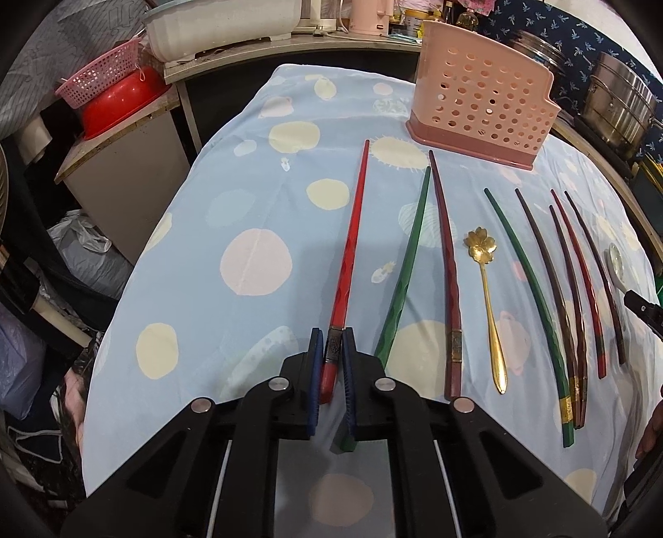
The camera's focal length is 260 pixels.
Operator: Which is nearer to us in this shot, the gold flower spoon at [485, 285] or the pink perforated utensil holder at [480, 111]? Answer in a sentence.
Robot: I'd say the gold flower spoon.
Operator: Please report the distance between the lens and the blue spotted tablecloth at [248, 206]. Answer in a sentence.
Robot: It's about 7.3 inches away.
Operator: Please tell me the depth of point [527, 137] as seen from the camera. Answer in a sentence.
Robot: It's roughly 8.5 inches from the lens.
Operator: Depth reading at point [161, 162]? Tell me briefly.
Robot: Around 19.2 inches.
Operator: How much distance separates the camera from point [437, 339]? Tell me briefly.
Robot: 5.3 inches, roughly.
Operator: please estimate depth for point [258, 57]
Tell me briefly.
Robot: Approximately 15.5 inches.
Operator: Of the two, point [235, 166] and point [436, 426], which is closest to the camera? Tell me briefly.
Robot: Point [436, 426], it seems.
